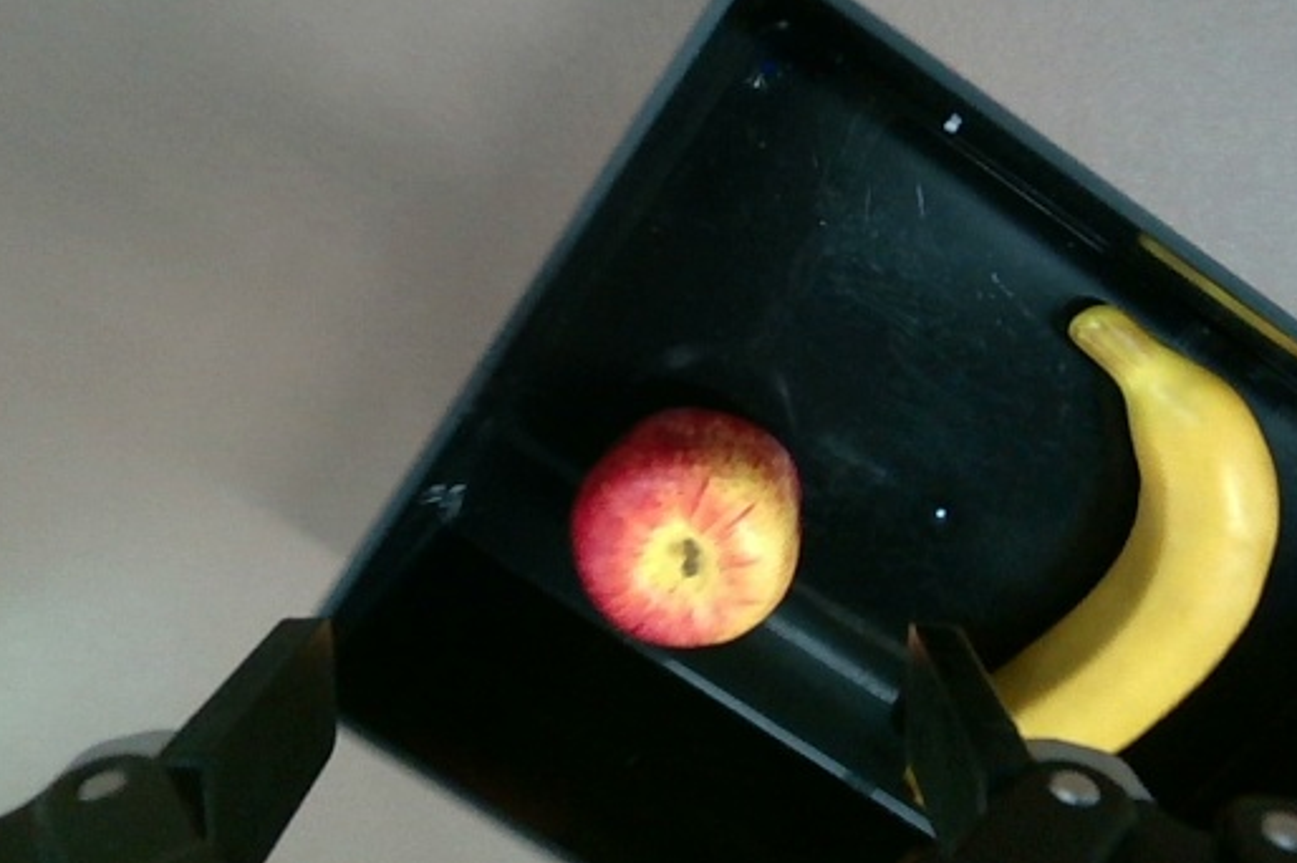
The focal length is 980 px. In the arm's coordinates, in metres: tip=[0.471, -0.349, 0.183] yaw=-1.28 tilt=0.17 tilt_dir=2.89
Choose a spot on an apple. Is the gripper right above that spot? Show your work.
Apple: at (687, 510)
Where the gripper would land: (698, 358)
Offset right in the picture ≈ 0.000 m
Offset up in the picture ≈ -0.027 m
Picture right, in the arm's axes = (cos(yaw), sin(yaw)) = (cos(-1.28), sin(-1.28)) = (0.287, -0.958)
Picture up, in the arm's axes = (-sin(yaw), cos(yaw)) = (0.958, 0.287)
Move = offset right × picture right + offset up × picture up = 0.000 × (0.287, -0.958) + (-0.027) × (0.958, 0.287) = (-0.026, -0.008) m
Goal = tip + move = (0.471, -0.349) + (-0.026, -0.008) = (0.445, -0.357) m
Distance to move = √((-0.026)² + (-0.008)²) = 0.027 m
Lined up (within 0.02 m)? 0.027 ≥ 0.02, so no
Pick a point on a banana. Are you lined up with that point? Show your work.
Banana: at (1136, 647)
Where the gripper would land: (698, 358)
Offset right in the picture ≈ 0.142 m
Offset up in the picture ≈ -0.085 m
Picture right, in the arm's axes = (cos(yaw), sin(yaw)) = (cos(-1.28), sin(-1.28)) = (0.287, -0.958)
Picture up, in the arm's axes = (-sin(yaw), cos(yaw)) = (0.958, 0.287)
Move = offset right × picture right + offset up × picture up = 0.142 × (0.287, -0.958) + (-0.085) × (0.958, 0.287) = (-0.041, -0.160) m
Goal = tip + move = (0.471, -0.349) + (-0.041, -0.160) = (0.430, -0.509) m
Distance to move = √((-0.041)² + (-0.160)²) = 0.165 m
Lined up (within 0.02 m)? 0.165 ≥ 0.02, so no
